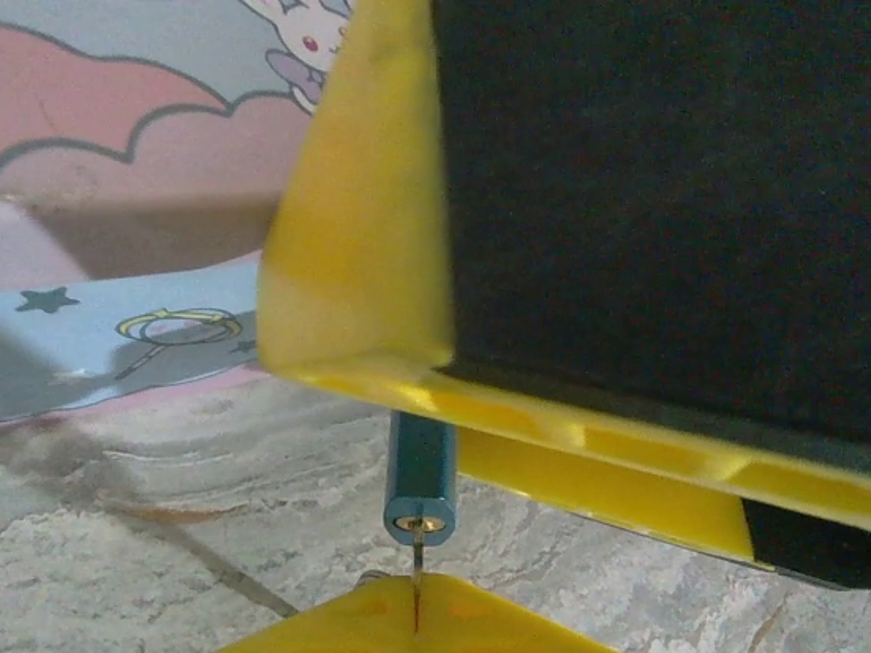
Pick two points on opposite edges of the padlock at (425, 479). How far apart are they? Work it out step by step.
Real size ≈ 1.0 cm
Edges: (387, 477), (455, 482)
Apparent size = √((455 − 387)² + (482 − 477)²) = 68 px
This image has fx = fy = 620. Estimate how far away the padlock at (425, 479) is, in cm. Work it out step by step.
Distance = focal length × real size ÷ apparent size = 620 × 1.0 ÷ 68 = 9.1 cm
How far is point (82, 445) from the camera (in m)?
0.116
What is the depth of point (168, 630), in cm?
11.2
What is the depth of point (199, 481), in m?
0.124
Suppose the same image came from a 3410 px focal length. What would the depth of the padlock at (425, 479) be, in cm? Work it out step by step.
Distance = focal length × real size ÷ apparent size = 3410 × 1.0 ÷ 68 = 50.1 cm
